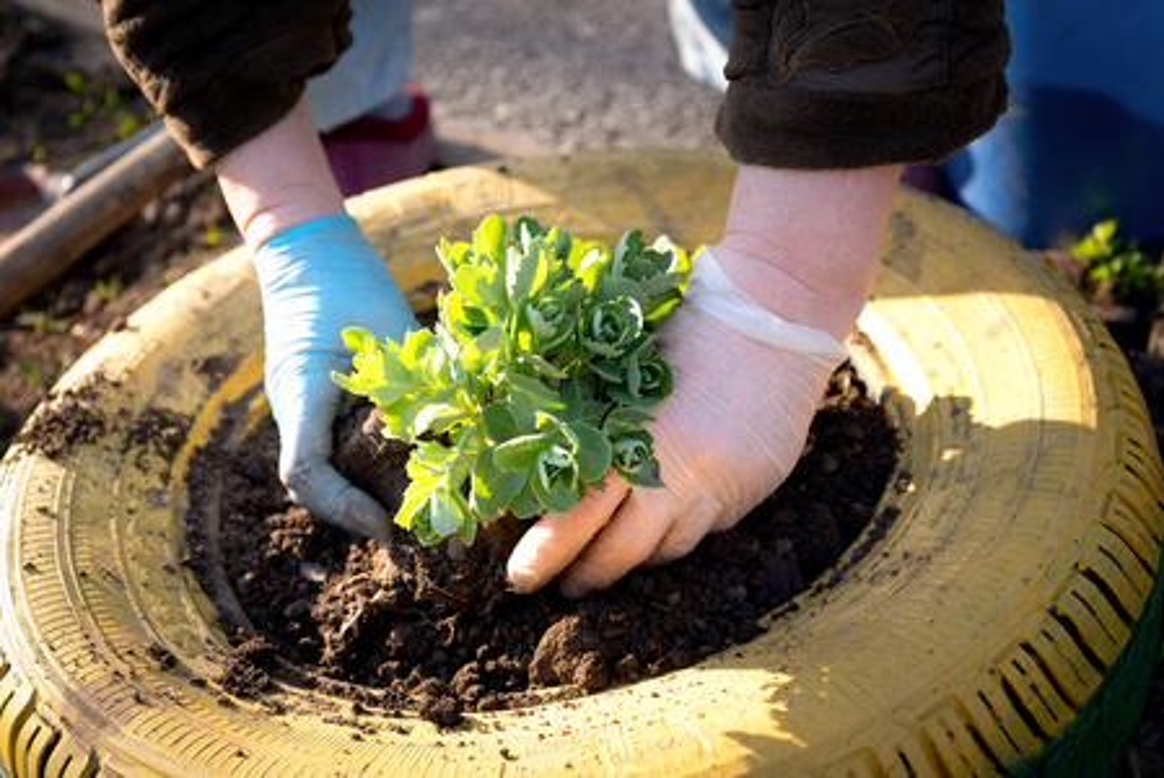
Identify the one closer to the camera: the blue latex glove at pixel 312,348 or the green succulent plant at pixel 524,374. The green succulent plant
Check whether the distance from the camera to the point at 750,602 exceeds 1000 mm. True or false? False
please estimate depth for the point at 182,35 756 mm
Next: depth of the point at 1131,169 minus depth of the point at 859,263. 295 mm
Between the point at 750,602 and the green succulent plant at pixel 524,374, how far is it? 157 mm
